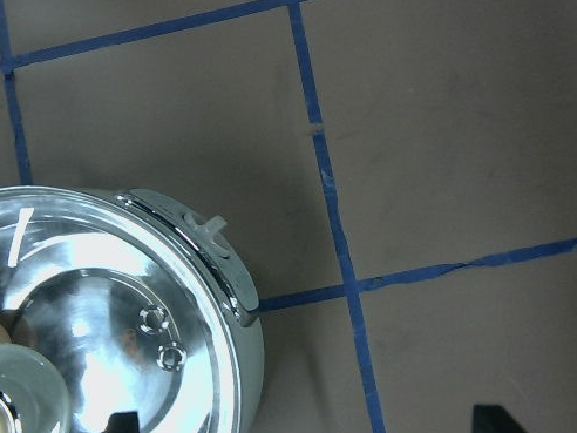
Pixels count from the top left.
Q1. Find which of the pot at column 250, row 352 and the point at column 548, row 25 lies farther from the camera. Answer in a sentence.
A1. For the pot at column 250, row 352 versus the point at column 548, row 25, the deeper object is the point at column 548, row 25.

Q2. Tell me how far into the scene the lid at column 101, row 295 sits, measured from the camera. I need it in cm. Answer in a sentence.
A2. Seen from the camera, the lid at column 101, row 295 lies at a depth of 39.2 centimetres.

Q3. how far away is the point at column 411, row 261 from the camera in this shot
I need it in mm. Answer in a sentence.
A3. Looking through the camera, the point at column 411, row 261 is about 431 millimetres away.

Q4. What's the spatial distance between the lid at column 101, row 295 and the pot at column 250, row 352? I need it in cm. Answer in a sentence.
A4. In the real scene, the lid at column 101, row 295 and the pot at column 250, row 352 are separated by 13.0 centimetres, point to point.

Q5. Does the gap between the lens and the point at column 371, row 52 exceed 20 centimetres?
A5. yes

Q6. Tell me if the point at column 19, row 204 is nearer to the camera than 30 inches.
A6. yes

